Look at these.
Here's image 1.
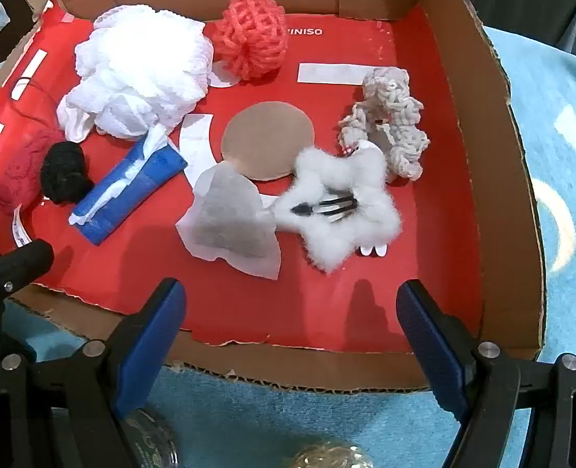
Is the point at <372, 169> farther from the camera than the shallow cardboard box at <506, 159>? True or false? True
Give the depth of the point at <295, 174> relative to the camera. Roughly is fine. 16 centimetres
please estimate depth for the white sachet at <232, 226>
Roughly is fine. 15 centimetres
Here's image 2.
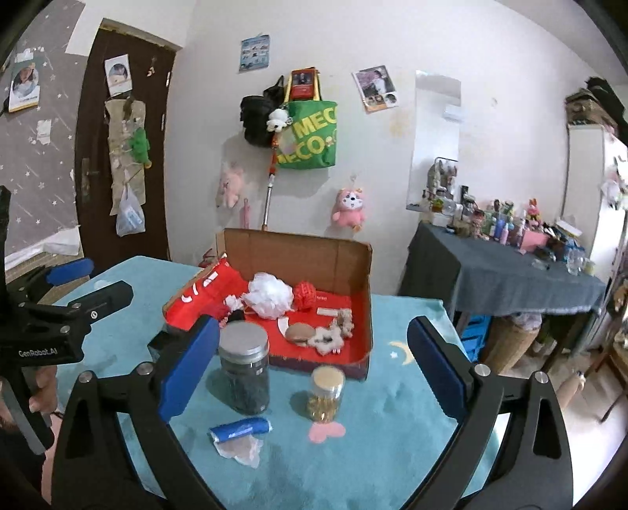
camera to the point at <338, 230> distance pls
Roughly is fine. 146 centimetres
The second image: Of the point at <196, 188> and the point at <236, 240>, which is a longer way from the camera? The point at <196, 188>
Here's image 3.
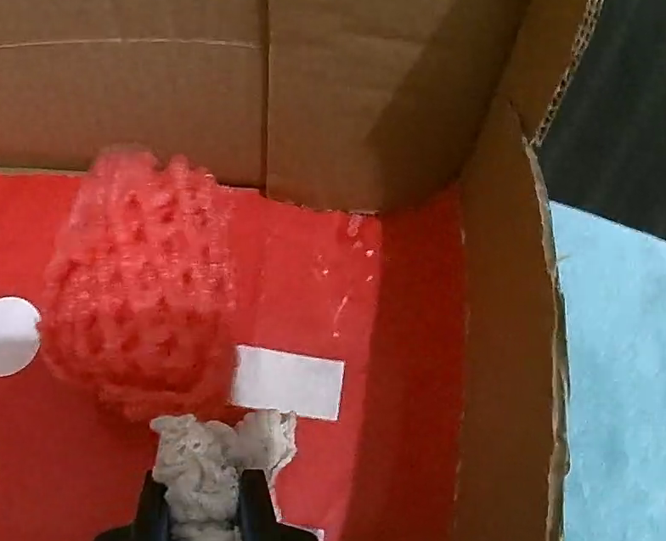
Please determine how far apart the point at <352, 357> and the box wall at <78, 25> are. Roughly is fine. 14 centimetres
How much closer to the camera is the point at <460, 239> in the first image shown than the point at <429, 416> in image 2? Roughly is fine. 12 centimetres
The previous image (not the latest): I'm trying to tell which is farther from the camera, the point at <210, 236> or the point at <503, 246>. The point at <210, 236>
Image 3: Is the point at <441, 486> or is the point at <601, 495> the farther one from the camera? The point at <601, 495>
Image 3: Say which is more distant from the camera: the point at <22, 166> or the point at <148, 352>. The point at <22, 166>
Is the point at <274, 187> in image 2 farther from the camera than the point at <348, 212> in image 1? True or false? True
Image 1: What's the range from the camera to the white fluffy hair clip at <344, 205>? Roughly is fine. 16 centimetres
